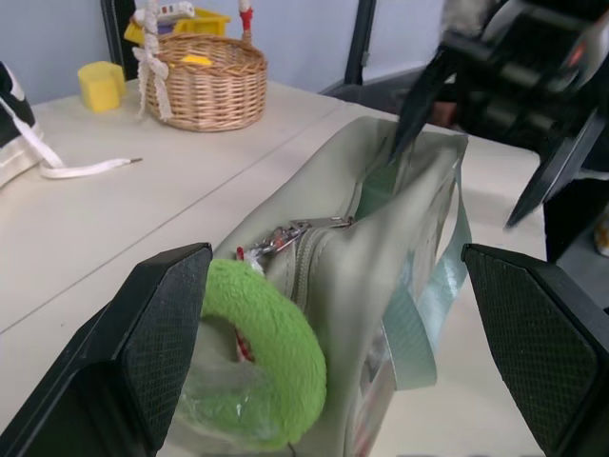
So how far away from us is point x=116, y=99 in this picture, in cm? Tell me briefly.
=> The estimated depth of point x=116, y=99 from the camera is 60.8 centimeters.
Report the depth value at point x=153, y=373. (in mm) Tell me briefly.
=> The distance from the camera to point x=153, y=373 is 66 millimeters.
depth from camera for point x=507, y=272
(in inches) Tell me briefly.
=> The distance between the lens and point x=507, y=272 is 3.2 inches.
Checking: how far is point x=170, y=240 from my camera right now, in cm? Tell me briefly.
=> From the viewpoint of this photo, point x=170, y=240 is 37.0 centimeters away.
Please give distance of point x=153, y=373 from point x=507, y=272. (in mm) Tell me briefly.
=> As the crow flies, point x=153, y=373 to point x=507, y=272 is 75 millimeters.
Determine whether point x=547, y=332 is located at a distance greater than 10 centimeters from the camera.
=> no
